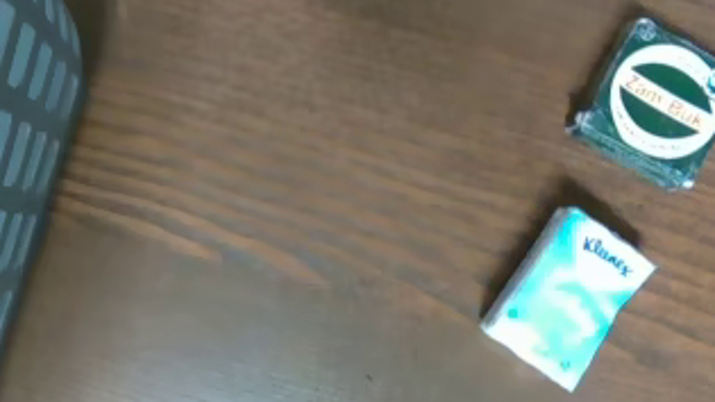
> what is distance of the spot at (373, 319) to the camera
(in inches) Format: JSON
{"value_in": 14.9}
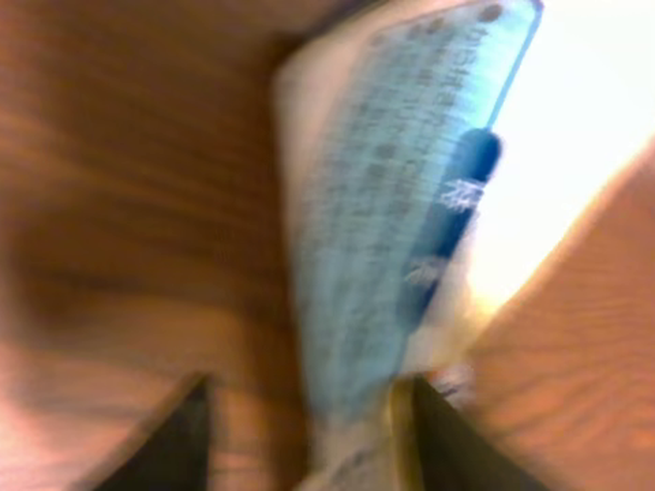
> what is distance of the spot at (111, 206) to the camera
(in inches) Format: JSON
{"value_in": 4.8}
